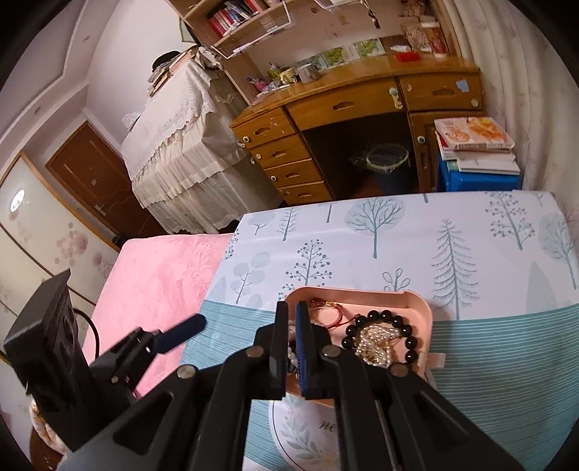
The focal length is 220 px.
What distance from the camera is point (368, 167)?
106.1cm

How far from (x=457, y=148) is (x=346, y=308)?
0.566 meters

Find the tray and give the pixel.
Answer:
(421, 303)

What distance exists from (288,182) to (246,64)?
853mm

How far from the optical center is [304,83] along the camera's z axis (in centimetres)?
87.6

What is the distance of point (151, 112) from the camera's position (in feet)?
3.802

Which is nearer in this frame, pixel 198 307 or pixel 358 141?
pixel 198 307

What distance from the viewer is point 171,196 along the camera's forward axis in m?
1.550

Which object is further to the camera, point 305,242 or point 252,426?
point 305,242

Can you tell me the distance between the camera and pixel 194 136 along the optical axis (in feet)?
3.497

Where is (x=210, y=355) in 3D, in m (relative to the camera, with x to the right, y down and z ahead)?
(-0.138, 0.184, 0.335)

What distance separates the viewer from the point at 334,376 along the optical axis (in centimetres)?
7.1

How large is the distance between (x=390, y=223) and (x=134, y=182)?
2374mm

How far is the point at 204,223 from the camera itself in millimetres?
1677

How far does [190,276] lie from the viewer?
2.370 feet

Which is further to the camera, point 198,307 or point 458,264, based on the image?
point 198,307

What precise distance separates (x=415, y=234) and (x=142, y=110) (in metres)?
2.240

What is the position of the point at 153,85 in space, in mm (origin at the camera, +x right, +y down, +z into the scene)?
(-971, -1166, 1018)
